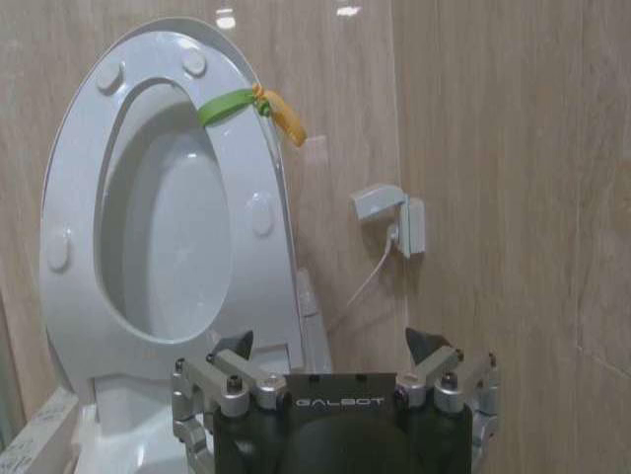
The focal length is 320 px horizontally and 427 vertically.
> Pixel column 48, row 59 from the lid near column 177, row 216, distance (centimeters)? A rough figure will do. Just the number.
57
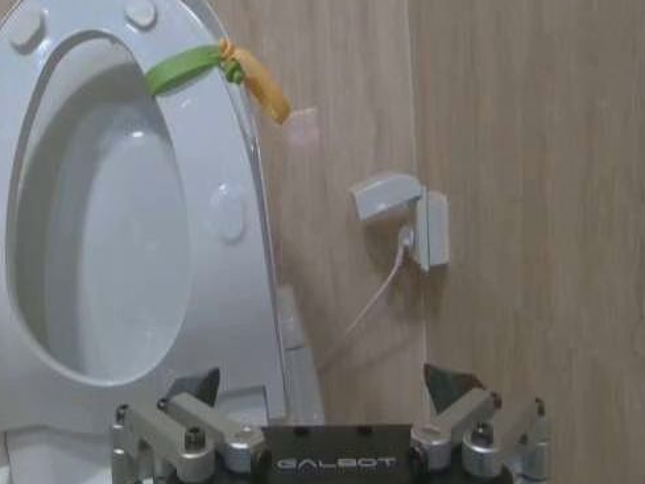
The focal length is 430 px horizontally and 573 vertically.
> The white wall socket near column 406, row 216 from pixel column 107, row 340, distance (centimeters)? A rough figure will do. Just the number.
52
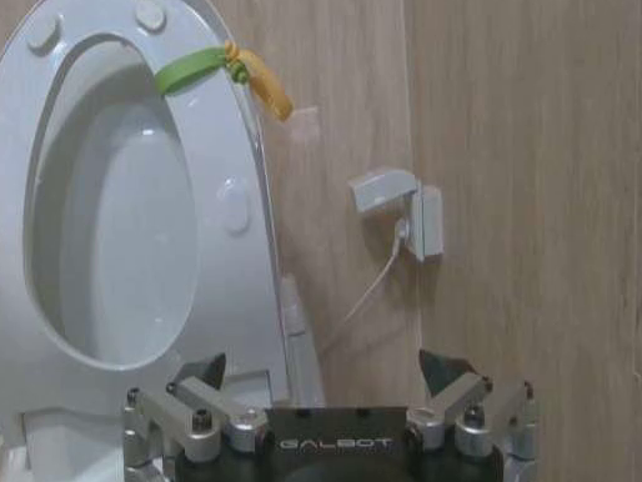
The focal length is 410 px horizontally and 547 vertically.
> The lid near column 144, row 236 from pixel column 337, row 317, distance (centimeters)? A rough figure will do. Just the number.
43
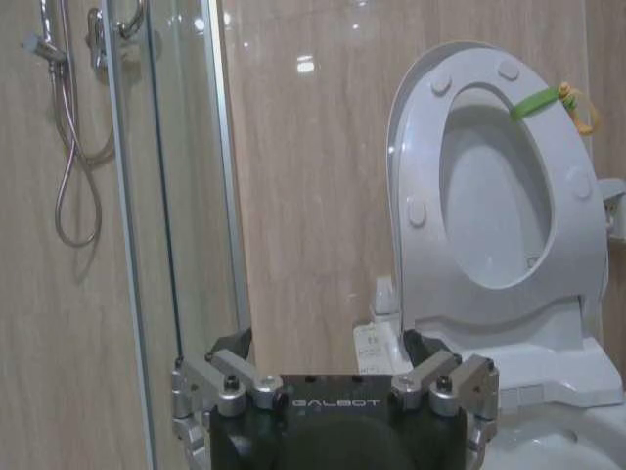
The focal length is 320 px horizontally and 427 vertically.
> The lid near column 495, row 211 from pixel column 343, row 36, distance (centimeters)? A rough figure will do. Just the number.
60
